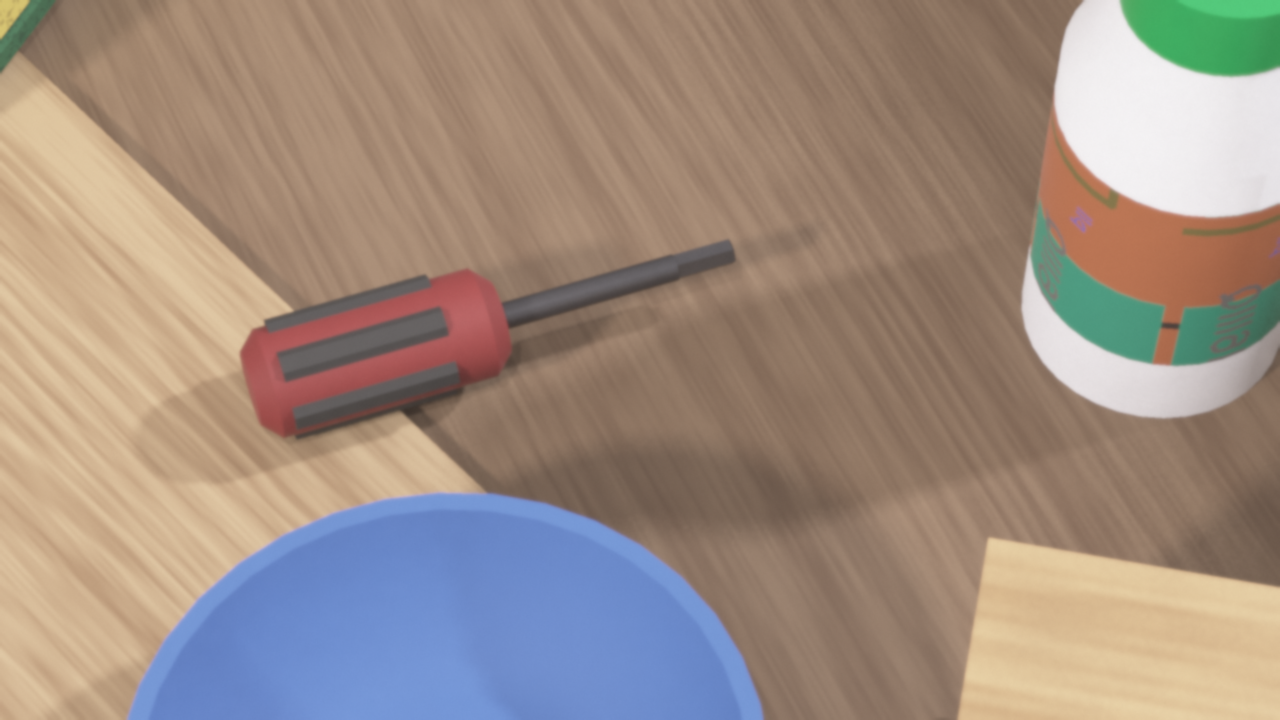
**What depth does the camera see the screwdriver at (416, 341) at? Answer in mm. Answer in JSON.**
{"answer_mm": 498}

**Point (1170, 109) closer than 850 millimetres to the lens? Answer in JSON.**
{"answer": true}

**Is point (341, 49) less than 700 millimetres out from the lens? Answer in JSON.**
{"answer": true}

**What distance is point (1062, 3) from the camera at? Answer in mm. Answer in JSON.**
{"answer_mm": 564}

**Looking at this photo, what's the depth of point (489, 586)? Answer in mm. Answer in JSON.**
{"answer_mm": 476}

